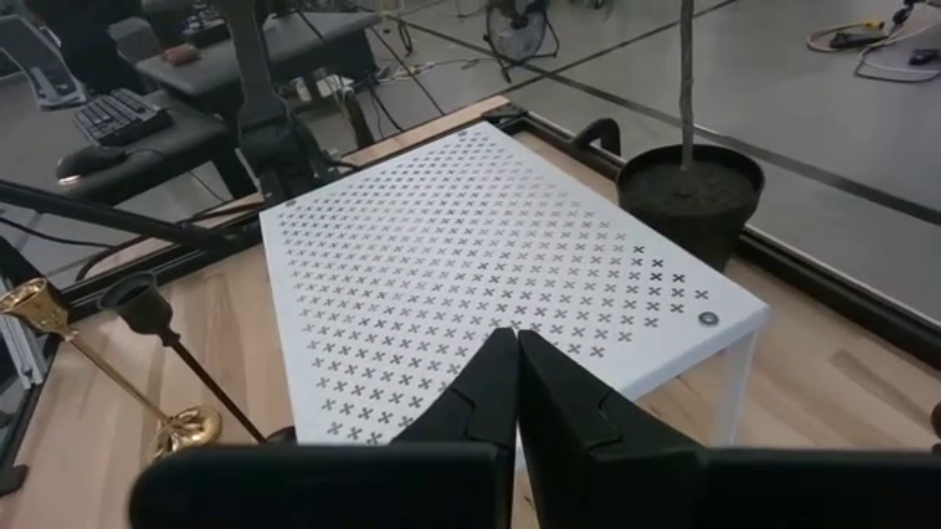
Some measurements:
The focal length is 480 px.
Stitching this image onto the right end of a panorama, would the black candle stick holder at (133, 299) sit nearer the stitch line than the far edge?
A: yes B: no
Answer:
A: yes
Which way should the gold holder at (191, 428) slide to get closer to the centre of the photo, left or right?
A: left B: right
Answer:
B: right
